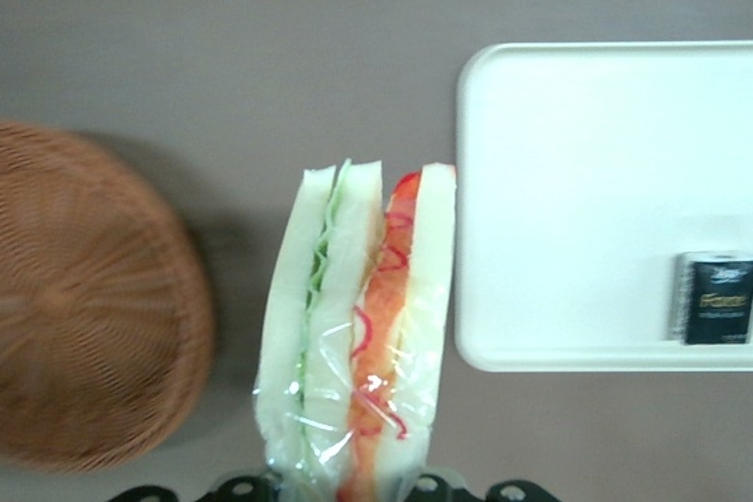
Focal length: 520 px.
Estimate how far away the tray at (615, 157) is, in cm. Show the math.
True size: about 27.2 cm
Opposite edges: (644, 43), (644, 370)
Size in pixels = 370 - 43 = 327 px
Distance from the camera = focal length * true size / size in pixels = 520 * 27.2 / 327 = 43.3 cm
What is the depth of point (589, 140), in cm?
40.8
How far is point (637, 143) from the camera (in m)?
0.407
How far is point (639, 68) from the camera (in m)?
0.392
